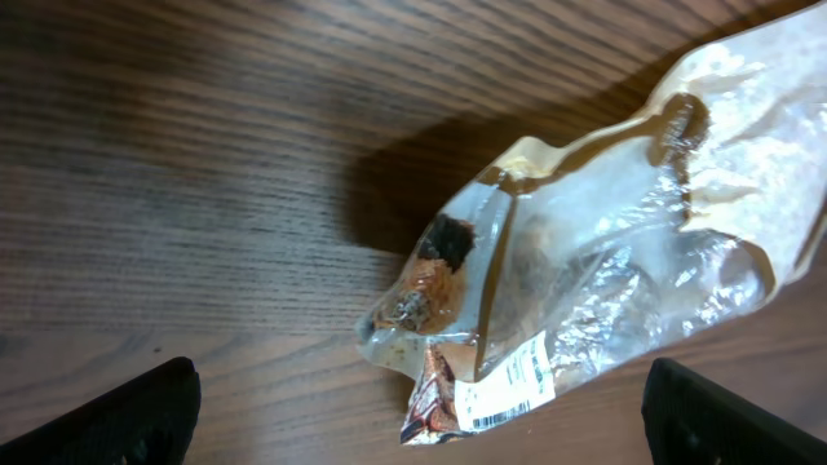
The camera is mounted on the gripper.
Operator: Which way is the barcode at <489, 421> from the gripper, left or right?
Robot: right
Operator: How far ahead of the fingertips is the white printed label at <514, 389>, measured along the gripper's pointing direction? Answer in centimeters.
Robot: 3.4 cm
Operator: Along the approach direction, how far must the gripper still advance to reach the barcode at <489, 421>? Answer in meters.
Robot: 0.031 m
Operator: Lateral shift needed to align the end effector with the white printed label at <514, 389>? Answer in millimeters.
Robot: right 35 mm
